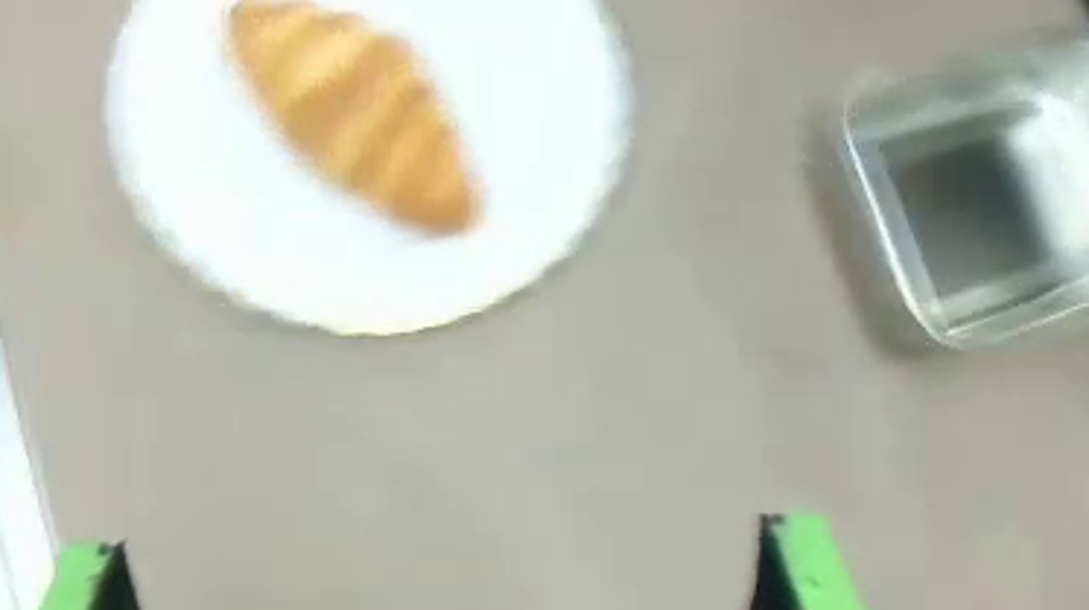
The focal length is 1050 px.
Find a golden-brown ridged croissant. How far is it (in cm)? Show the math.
Location: (343, 86)
Edges: (308, 159), (414, 54)
Apparent span = √((414 − 308)² + (159 − 54)²) = 149 px
True span ≈ 6.3 cm
Distance = focal length × true span / apparent span = 1050 × 6.3 / 149 = 44.4 cm
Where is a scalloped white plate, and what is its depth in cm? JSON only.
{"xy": [512, 33], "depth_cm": 46.9}
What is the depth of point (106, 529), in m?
0.424
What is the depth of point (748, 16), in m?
0.484
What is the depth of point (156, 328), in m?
0.443
